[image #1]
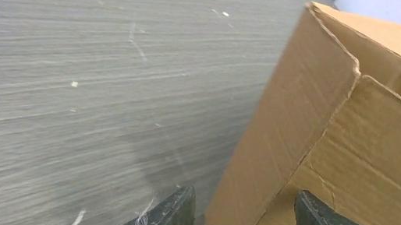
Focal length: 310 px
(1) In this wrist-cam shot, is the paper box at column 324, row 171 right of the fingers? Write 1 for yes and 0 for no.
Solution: 1
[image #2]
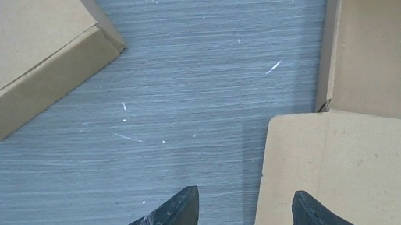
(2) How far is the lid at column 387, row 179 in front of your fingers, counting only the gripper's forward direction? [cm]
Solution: 9.5 cm.
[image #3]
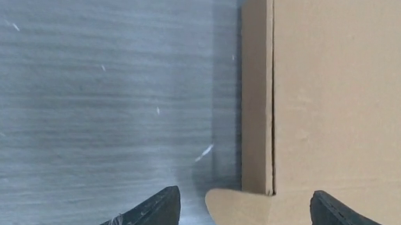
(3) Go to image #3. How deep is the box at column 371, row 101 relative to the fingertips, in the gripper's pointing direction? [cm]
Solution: 13.1 cm.
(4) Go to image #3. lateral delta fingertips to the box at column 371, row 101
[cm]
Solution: 11.4 cm to the right.
